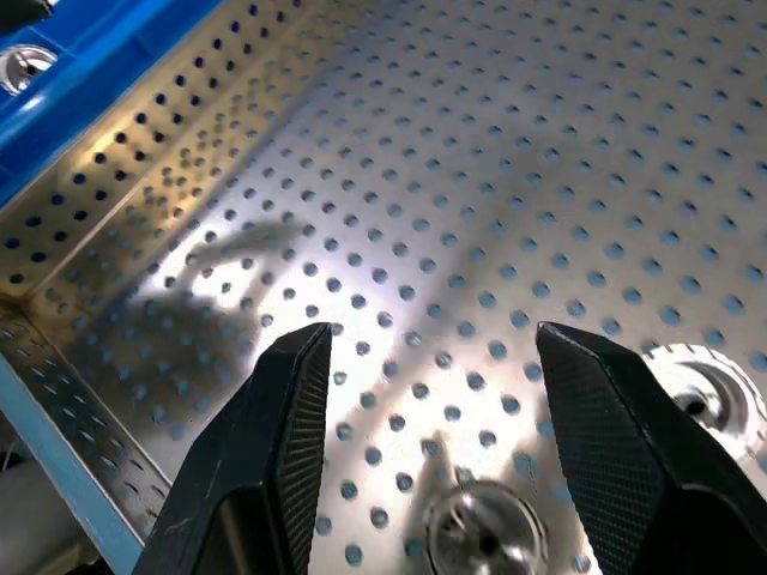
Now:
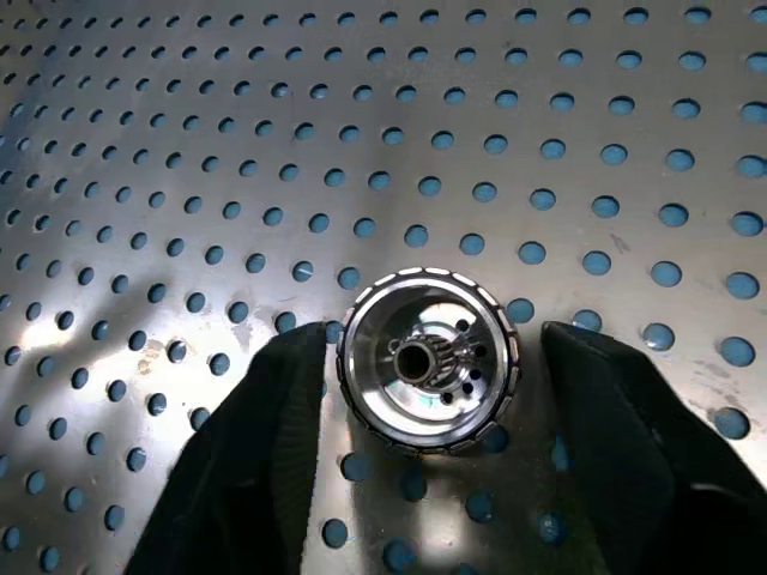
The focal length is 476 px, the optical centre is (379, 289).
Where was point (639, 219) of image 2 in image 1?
out of view
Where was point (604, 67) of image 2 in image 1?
out of view
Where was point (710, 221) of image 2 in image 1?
out of view
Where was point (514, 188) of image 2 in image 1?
[746, 297]
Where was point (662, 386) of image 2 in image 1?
on the gripper
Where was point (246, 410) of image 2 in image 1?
on the gripper
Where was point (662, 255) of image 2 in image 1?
out of view
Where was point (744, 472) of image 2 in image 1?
on the gripper
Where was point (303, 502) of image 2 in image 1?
on the gripper
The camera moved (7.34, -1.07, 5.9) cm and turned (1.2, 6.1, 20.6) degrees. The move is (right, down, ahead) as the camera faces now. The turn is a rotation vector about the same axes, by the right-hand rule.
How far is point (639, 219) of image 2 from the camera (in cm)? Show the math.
Match in image 1: out of view, so can't triangulate
Depth by eye ≈ 11.9 cm
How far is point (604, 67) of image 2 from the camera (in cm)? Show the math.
Match in image 1: out of view, so can't triangulate
Depth by eye ≈ 13.7 cm
